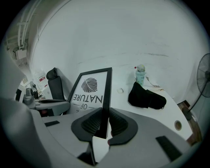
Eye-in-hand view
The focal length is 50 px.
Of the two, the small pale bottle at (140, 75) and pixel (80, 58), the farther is pixel (80, 58).
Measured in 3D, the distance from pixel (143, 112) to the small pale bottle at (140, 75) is 26.4 cm.
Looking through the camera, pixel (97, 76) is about 16.3 cm away.
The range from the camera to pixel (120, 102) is 33.0 cm.
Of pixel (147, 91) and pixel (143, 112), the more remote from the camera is pixel (147, 91).
